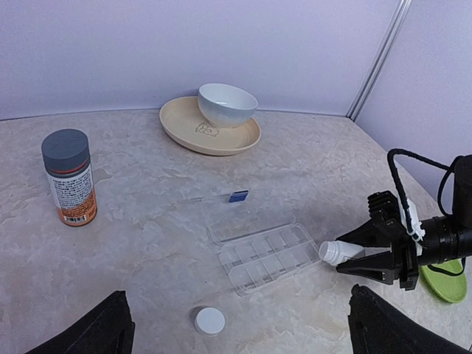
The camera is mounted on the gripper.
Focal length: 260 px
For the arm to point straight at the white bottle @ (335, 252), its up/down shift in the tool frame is 0.127 meters down.
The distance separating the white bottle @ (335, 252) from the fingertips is 0.240 meters.
